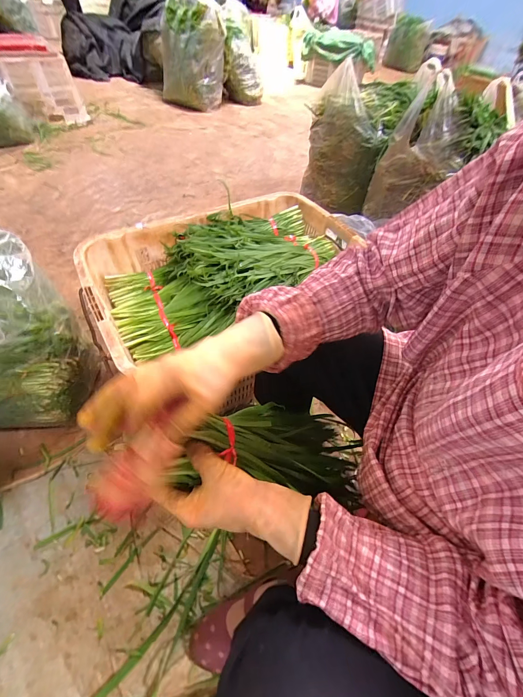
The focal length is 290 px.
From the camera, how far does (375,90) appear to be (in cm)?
110.7

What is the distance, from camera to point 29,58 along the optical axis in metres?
1.726

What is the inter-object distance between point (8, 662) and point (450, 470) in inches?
31.81

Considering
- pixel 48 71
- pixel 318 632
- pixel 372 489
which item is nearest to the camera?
pixel 318 632

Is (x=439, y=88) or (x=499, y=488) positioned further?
(x=439, y=88)

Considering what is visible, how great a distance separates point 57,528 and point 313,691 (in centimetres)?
65.2

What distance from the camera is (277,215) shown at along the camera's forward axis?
0.883m

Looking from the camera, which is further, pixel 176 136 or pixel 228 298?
pixel 176 136

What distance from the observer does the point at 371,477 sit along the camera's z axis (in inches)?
13.79

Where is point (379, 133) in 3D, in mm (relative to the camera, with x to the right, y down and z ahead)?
(444, -805, 1082)

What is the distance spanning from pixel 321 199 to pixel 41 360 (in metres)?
1.215

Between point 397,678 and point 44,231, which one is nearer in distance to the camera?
point 397,678

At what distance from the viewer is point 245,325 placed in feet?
1.086

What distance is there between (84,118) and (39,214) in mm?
1195

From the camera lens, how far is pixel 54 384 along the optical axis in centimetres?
69.2

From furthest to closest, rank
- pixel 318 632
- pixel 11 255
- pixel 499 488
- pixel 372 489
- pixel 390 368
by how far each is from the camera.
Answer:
pixel 11 255, pixel 390 368, pixel 372 489, pixel 318 632, pixel 499 488

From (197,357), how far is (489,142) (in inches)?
43.84

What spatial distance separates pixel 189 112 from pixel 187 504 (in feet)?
9.194

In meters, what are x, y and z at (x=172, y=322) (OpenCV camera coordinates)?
(-0.216, -0.063, 0.702)

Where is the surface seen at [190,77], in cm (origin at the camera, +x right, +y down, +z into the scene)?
(-51.3, -196.7, 209.3)

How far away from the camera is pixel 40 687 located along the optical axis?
1.649ft

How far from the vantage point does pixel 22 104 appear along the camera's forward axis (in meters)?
1.714

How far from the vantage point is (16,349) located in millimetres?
581
